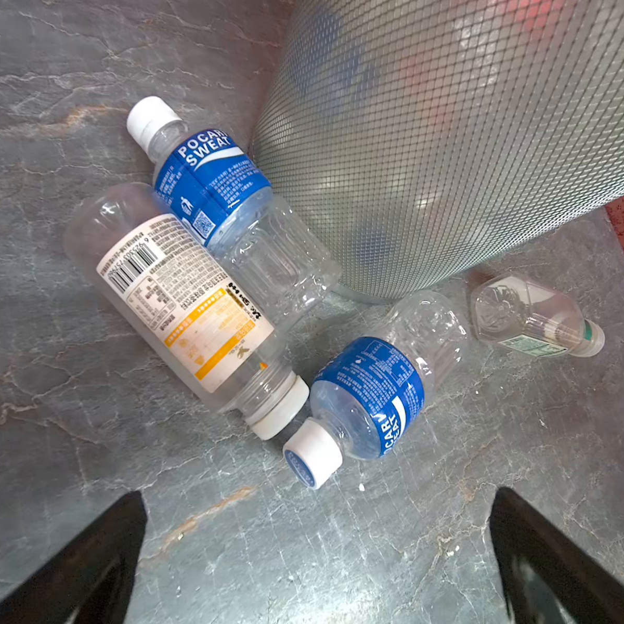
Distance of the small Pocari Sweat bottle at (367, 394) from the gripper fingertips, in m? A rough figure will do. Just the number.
0.11
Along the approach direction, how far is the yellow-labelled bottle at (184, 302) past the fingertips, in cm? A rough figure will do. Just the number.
10
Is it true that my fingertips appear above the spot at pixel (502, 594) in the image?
yes
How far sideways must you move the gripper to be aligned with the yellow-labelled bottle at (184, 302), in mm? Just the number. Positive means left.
+66
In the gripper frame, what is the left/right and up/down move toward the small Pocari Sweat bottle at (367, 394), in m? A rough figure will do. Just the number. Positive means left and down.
[-0.03, +0.05]
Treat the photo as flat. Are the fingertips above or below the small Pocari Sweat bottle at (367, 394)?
below
